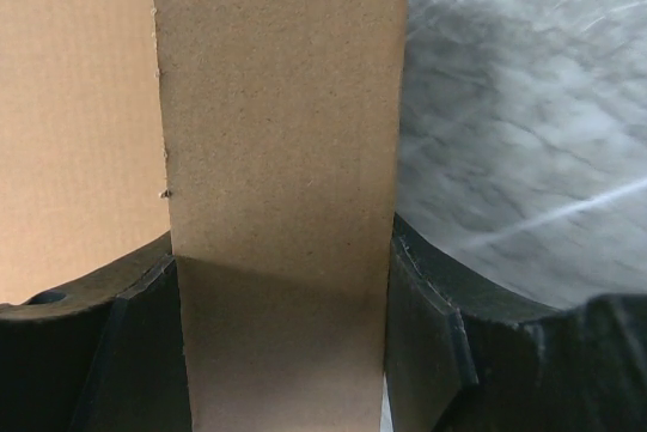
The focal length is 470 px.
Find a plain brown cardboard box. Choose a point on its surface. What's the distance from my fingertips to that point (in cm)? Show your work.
Where the fingertips would meet: at (295, 213), depth ~ 14.9 cm
Plain brown cardboard box: at (281, 5), depth ~ 8.9 cm
Forward = object depth - fingertip depth = 8.9 - 14.9 = -6.0 cm
Right of the fingertips ~ -0.1 cm
Down from the fingertips ~ -4.7 cm
Total distance = sqrt(forward**2 + right**2 + down**2) = sqrt((-6.0)**2 + (-0.1)**2 + (-4.7)**2) = 7.6 cm
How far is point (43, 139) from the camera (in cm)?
18.2
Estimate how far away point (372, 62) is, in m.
0.095
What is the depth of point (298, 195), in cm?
10.0
